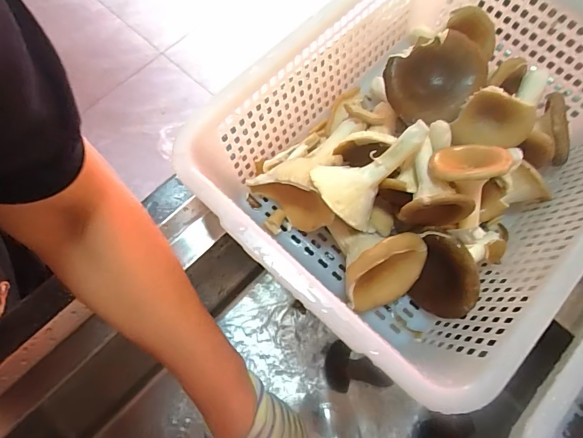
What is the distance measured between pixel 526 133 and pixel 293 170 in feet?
0.68

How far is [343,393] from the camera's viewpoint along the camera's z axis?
593 millimetres

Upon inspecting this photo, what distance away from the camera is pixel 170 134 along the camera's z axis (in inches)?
45.11

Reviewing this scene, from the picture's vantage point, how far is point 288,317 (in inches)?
25.07

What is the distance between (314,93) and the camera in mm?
426

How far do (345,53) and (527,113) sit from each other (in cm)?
18.9

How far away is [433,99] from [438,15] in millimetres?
163

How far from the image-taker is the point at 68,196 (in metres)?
0.28

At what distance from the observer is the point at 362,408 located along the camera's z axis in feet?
1.94

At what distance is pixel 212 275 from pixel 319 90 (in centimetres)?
24.8

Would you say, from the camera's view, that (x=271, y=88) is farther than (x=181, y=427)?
No

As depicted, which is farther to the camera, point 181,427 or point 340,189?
point 181,427

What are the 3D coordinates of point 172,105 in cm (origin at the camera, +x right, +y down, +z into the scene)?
(-42.9, -40.7, 143.6)

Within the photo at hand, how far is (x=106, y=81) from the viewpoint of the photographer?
57.61 inches

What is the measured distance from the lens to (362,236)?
0.36 metres

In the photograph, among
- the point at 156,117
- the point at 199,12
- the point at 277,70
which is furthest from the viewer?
the point at 199,12

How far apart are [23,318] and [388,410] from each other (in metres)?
0.49

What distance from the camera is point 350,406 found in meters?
0.59

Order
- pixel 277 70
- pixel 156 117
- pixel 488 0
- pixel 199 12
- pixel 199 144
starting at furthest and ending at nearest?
1. pixel 199 12
2. pixel 156 117
3. pixel 488 0
4. pixel 277 70
5. pixel 199 144

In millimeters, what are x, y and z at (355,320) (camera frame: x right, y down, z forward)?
(44, 70, 275)

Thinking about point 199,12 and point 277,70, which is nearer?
point 277,70

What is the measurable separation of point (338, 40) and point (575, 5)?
0.22 m

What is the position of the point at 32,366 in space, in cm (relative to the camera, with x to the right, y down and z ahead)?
(-23.7, 13.5, 36.5)
